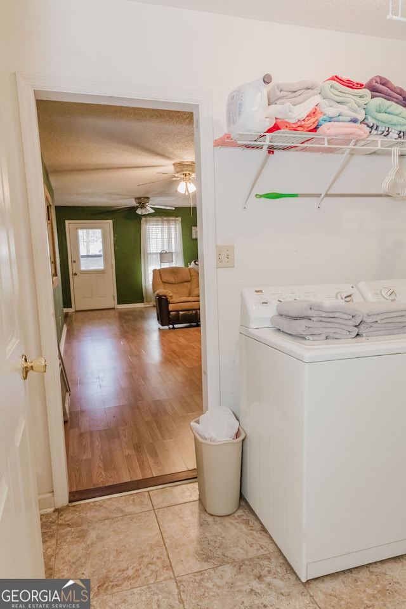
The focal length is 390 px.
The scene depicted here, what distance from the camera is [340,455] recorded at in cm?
133

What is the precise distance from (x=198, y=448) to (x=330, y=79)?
1757 millimetres

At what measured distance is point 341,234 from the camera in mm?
2127

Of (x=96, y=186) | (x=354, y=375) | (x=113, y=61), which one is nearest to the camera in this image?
(x=354, y=375)

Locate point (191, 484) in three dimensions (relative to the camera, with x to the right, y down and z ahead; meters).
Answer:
(-0.06, 0.96, 2.06)

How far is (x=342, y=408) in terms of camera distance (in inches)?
51.5

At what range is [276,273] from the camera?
204 cm

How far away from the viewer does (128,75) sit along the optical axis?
171 centimetres

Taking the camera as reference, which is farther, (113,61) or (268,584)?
(113,61)

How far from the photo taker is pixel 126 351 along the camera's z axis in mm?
4992

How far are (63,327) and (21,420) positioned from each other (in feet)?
18.2

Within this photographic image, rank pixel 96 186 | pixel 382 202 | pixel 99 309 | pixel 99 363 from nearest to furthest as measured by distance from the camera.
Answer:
pixel 382 202, pixel 99 363, pixel 96 186, pixel 99 309

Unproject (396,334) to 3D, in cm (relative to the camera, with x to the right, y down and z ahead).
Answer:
(73, 11, 147)

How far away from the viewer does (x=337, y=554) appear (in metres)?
1.39

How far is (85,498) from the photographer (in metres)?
1.93

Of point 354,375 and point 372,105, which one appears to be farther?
point 372,105

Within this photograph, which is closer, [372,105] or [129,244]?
[372,105]

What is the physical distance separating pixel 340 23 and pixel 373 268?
1.24 meters

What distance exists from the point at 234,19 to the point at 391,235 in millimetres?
1383

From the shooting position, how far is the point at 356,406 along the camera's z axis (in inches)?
52.1

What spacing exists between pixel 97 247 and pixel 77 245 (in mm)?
416

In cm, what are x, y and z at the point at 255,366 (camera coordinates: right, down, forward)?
(22, 26, 165)

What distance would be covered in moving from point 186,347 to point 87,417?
87.5 inches
